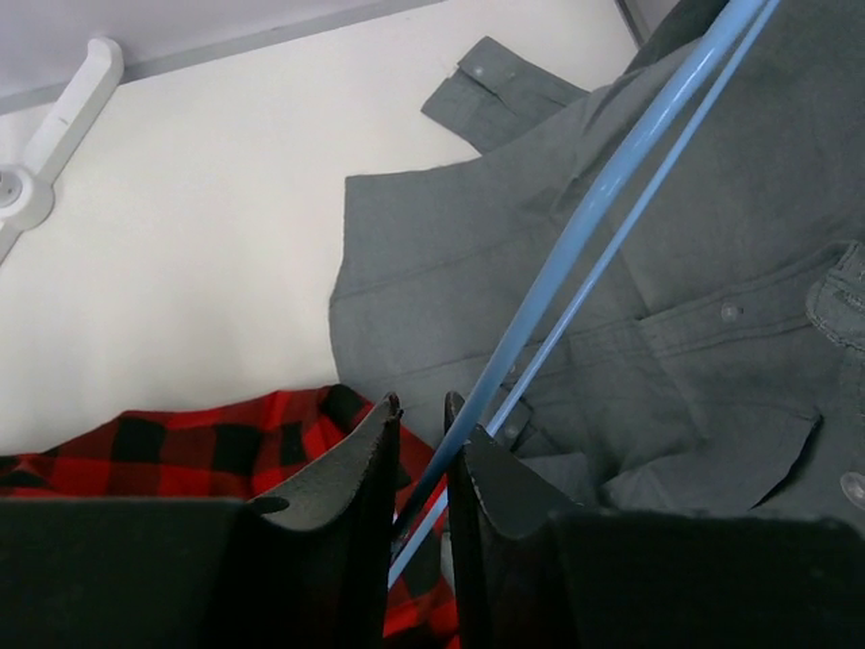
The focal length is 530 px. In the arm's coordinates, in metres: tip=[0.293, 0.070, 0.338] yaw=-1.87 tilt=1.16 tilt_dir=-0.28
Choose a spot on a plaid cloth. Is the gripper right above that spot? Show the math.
Plaid cloth: pixel (238, 449)
Going straight down, the gripper lands at: (432, 456)
Offset right in the picture ≈ -0.154 m
Offset up in the picture ≈ 0.005 m
Picture right, in the arm's axes = (cos(yaw), sin(yaw)) = (cos(-1.87), sin(-1.87)) = (-0.295, -0.956)
Picture up, in the arm's axes = (-sin(yaw), cos(yaw)) = (0.956, -0.295)
Move = offset right × picture right + offset up × picture up = -0.154 × (-0.295, -0.956) + 0.005 × (0.956, -0.295) = (0.050, 0.146) m
Goal = tip + move = (0.293, 0.070) + (0.050, 0.146) = (0.343, 0.216) m
Length of the move = √(0.050² + 0.146²) = 0.154 m
Lined up (within 0.02 m)? 0.154 ≥ 0.02, so no
